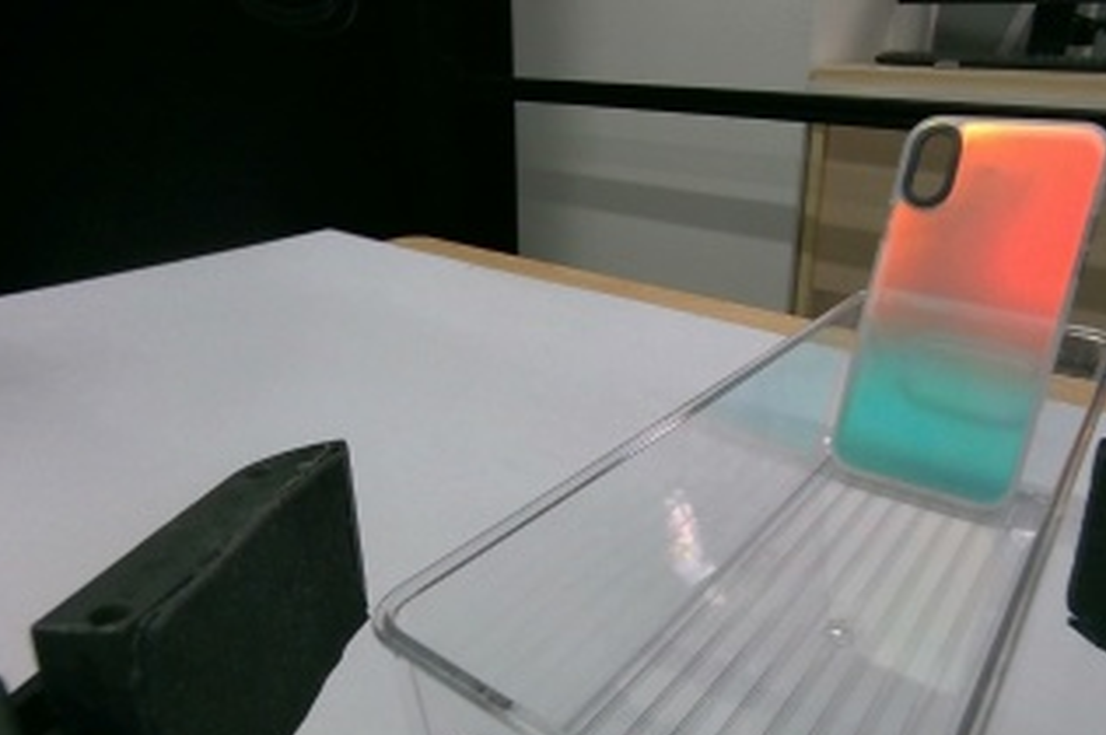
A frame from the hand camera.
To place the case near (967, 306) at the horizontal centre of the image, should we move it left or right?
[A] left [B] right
[A]
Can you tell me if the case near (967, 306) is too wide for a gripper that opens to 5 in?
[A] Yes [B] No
[B]
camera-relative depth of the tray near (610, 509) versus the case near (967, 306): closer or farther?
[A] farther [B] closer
[B]
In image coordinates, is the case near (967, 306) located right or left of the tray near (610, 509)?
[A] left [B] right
[B]
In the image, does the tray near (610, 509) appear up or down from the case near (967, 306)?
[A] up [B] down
[B]
